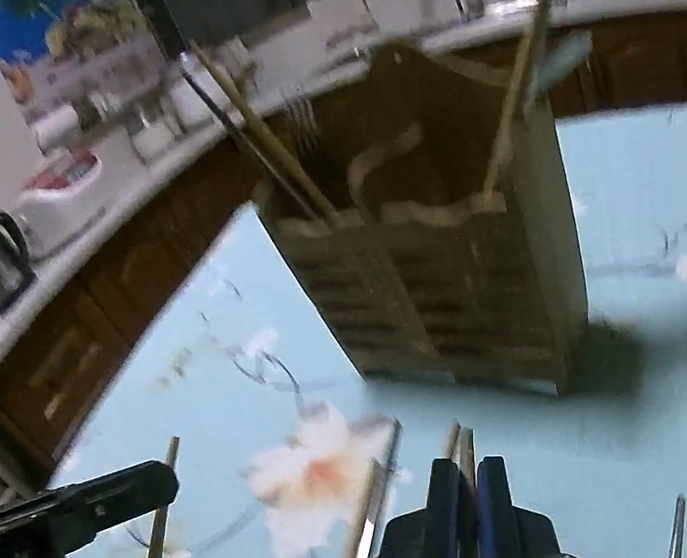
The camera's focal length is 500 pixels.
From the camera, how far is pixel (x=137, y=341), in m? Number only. 1.208
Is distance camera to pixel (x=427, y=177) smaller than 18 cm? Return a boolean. False
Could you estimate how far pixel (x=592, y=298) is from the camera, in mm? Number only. 280
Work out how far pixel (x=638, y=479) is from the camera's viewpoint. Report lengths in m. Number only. 0.176
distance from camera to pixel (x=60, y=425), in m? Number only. 0.974
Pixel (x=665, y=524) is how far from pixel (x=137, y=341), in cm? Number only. 125.0
